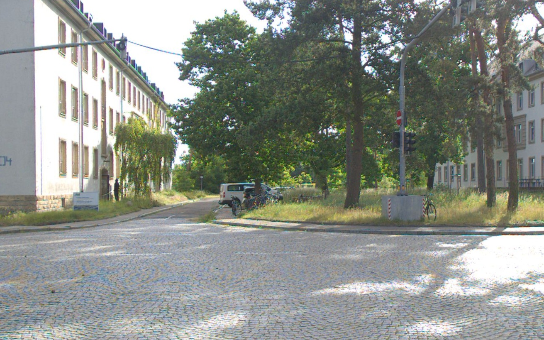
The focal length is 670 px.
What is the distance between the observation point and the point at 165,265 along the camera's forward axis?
1334cm

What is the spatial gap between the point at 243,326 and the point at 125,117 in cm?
5696

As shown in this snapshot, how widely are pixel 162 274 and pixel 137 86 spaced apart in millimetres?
59778

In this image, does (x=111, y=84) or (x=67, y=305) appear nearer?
(x=67, y=305)

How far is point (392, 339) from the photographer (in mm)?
6568

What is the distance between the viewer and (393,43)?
105ft

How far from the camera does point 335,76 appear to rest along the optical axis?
29.6m

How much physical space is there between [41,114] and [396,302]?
31.9 meters

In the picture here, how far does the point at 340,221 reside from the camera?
26505 millimetres

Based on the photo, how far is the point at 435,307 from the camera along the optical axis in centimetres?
847

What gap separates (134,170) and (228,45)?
1534 cm

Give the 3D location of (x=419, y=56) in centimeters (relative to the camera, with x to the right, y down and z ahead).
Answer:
(704, -514, 3169)

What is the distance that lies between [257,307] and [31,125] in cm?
3064

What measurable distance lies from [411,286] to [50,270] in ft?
22.7

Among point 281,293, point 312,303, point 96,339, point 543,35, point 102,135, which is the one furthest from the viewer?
point 102,135

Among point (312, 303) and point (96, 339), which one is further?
point (312, 303)

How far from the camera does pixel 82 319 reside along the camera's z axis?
7.89 meters

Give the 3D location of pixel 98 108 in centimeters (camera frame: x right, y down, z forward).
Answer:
(-1293, -434, 5114)

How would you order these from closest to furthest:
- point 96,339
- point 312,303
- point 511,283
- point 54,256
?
point 96,339 < point 312,303 < point 511,283 < point 54,256

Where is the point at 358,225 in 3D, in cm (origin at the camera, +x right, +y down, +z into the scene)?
(332, 204, 2561)

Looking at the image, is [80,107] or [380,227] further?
[80,107]

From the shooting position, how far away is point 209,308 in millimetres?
8404

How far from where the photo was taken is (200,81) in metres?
49.6
